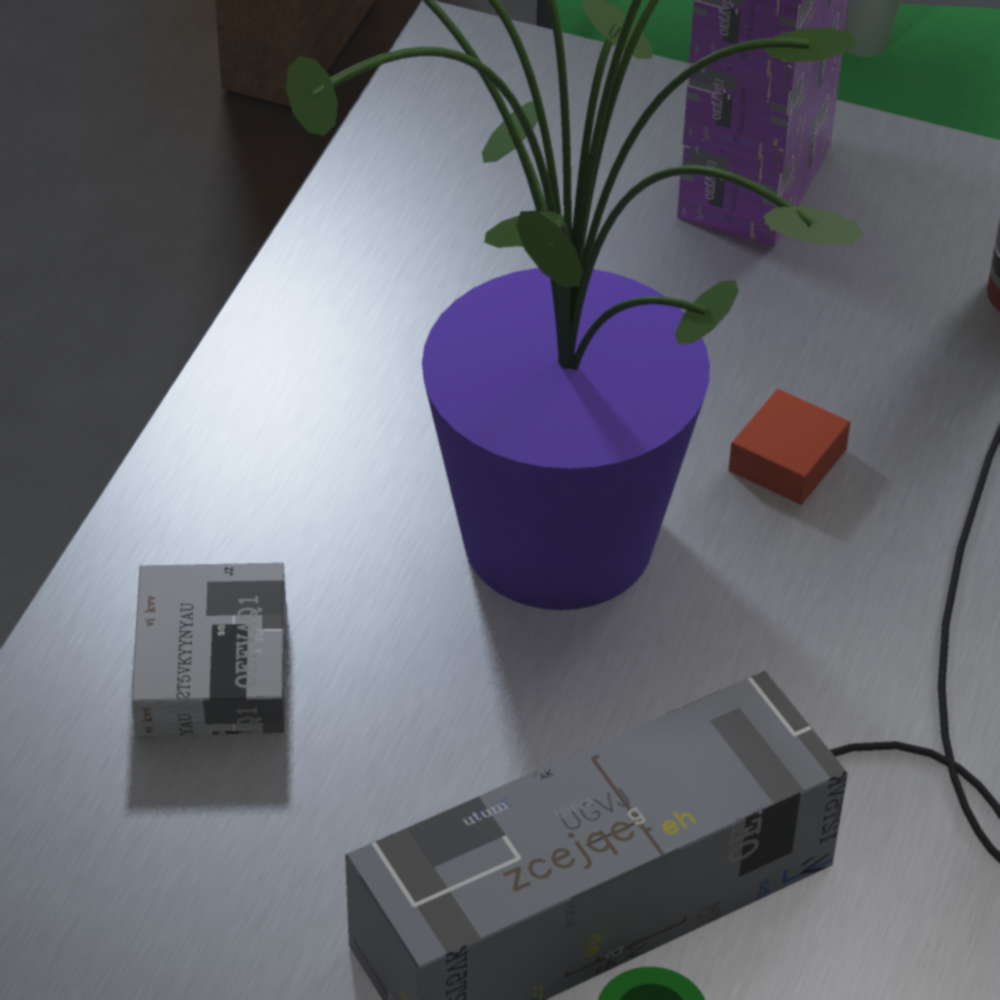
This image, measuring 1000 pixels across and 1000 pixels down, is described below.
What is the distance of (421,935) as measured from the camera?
125.6cm

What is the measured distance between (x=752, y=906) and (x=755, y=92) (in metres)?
0.474

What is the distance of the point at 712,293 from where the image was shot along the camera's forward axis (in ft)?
4.429

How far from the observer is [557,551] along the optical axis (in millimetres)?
1433

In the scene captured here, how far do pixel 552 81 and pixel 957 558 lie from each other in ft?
1.431

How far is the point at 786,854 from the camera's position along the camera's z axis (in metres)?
1.342

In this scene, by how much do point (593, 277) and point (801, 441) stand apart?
153 millimetres

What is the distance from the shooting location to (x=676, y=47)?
284.7cm

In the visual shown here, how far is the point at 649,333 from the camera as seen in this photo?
4.708ft

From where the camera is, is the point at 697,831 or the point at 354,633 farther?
the point at 354,633

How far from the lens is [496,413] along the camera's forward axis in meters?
1.396

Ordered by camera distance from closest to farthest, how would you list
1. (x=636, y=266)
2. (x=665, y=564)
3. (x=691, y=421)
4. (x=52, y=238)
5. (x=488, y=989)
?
(x=488, y=989) < (x=691, y=421) < (x=665, y=564) < (x=636, y=266) < (x=52, y=238)

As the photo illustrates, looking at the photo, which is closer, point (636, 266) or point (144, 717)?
point (144, 717)

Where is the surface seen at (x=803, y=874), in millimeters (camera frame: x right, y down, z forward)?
(141, 174, 1363)

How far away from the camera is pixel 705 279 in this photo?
1.647m

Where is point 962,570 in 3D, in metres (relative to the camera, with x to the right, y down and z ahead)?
(0.237, 0.036, 1.500)

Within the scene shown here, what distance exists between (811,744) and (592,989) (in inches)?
5.85
